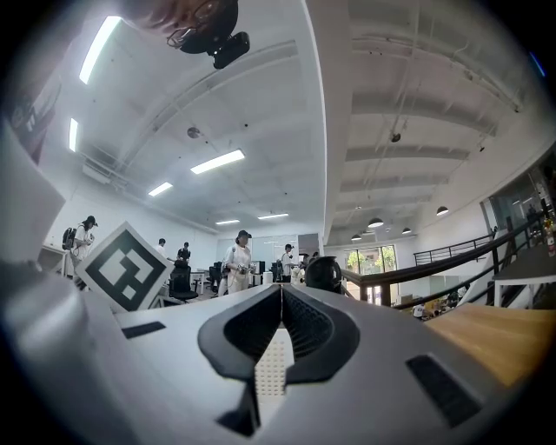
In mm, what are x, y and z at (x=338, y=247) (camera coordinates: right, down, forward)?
(2792, 1260, 5885)

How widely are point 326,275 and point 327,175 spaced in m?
1.288

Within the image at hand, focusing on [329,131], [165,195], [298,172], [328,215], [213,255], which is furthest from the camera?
[213,255]

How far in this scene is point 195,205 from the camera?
219.52 inches

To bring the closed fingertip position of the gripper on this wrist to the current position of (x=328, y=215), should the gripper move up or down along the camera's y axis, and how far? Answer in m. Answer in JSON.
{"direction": "up", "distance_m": 0.189}

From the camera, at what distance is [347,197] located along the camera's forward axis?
16.774 feet

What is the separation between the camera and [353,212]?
601.9cm

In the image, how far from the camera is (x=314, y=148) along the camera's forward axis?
2.991 metres

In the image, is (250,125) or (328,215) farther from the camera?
(328,215)

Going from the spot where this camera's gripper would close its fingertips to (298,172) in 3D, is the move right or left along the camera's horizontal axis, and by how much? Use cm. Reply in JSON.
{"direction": "right", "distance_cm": 58.3}

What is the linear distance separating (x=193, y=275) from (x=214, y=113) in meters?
4.998

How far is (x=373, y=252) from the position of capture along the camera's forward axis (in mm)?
5271

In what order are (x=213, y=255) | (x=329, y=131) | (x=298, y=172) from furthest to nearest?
(x=213, y=255)
(x=298, y=172)
(x=329, y=131)

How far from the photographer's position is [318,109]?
6.635ft

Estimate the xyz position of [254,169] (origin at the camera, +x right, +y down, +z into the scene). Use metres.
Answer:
(-0.772, -1.532, 3.747)

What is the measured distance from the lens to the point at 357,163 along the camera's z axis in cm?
344.6

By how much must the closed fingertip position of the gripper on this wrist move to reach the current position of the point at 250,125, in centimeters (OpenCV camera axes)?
(-60.8, -206.3, 226.7)

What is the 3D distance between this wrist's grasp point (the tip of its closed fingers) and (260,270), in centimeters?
489.7

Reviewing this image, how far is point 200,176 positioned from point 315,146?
3619 mm

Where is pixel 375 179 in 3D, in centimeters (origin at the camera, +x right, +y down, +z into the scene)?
(352.8, -152.6, 408.1)

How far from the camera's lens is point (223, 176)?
395.9cm

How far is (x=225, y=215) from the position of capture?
6.688 m

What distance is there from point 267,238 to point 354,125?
5.347 meters

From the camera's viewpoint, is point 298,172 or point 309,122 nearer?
point 309,122

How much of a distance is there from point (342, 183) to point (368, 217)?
290.9 centimetres

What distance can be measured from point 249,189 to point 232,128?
8.302 feet

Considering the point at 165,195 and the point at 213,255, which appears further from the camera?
the point at 213,255
